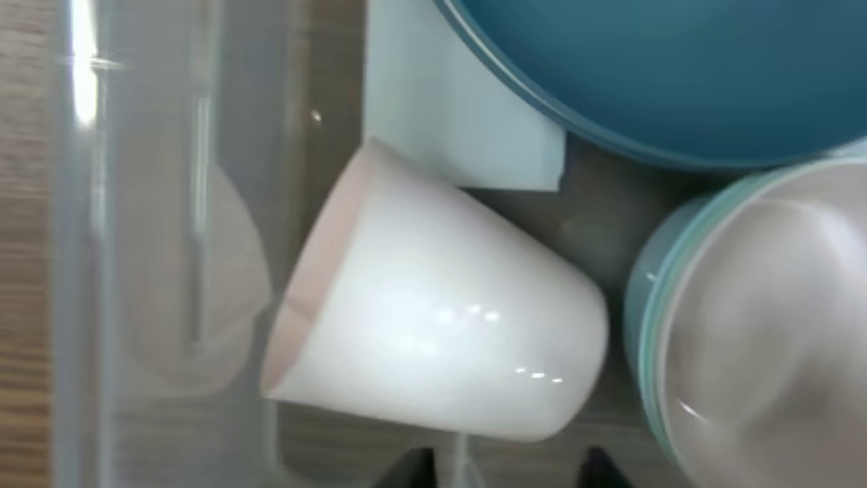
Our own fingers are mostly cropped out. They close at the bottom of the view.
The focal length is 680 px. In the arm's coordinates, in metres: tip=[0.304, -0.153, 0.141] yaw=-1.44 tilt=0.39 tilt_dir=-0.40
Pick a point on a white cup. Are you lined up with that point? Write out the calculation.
White cup: at (438, 334)
Going straight down, the gripper lands at: (442, 332)
Error right in the image ≈ -0.001 m
Error up in the image ≈ -0.001 m
Image right, in the arm's axes = (cos(yaw), sin(yaw)) = (cos(-1.44), sin(-1.44)) = (0.130, -0.991)
Image up, in the arm's axes = (-sin(yaw), cos(yaw)) = (0.991, 0.130)
Move = error right · image right + error up · image up = -0.001 · (0.130, -0.991) + (-0.001) · (0.991, 0.130) = (-0.001, 0.001) m
Target = tip + move = (0.304, -0.153) + (-0.001, 0.001) = (0.303, -0.152) m
Distance to move = √((-0.001)² + 0.001²) = 0.001 m
Lined up (within 0.02 m)? 0.001 < 0.02, so yes
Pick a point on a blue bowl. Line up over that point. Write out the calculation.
Blue bowl: at (726, 9)
Going straight down, the gripper lands at: (442, 332)
Error right in the image ≈ 0.100 m
Error up in the image ≈ 0.096 m
Image right, in the arm's axes = (cos(yaw), sin(yaw)) = (cos(-1.44), sin(-1.44)) = (0.130, -0.991)
Image up, in the arm's axes = (-sin(yaw), cos(yaw)) = (0.991, 0.130)
Move = error right · image right + error up · image up = 0.100 · (0.130, -0.991) + 0.096 · (0.991, 0.130) = (0.108, -0.087) m
Target = tip + move = (0.304, -0.153) + (0.108, -0.087) = (0.412, -0.240) m
Distance to move = √(0.108² + (-0.087)²) = 0.139 m
Already lined up (within 0.02 m)? 0.139 ≥ 0.02, so no
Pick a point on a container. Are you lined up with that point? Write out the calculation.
Container: at (211, 478)
Going straight down, the gripper lands at: (442, 332)
Error right in the image ≈ -0.075 m
Error up in the image ≈ -0.069 m
Image right, in the arm's axes = (cos(yaw), sin(yaw)) = (cos(-1.44), sin(-1.44)) = (0.130, -0.991)
Image up, in the arm's axes = (-sin(yaw), cos(yaw)) = (0.991, 0.130)
Move = error right · image right + error up · image up = -0.075 · (0.130, -0.991) + (-0.069) · (0.991, 0.130) = (-0.078, 0.065) m
Target = tip + move = (0.304, -0.153) + (-0.078, 0.065) = (0.226, -0.088) m
Distance to move = √((-0.078)² + 0.065²) = 0.102 m
Lined up (within 0.02 m)? 0.102 ≥ 0.02, so no
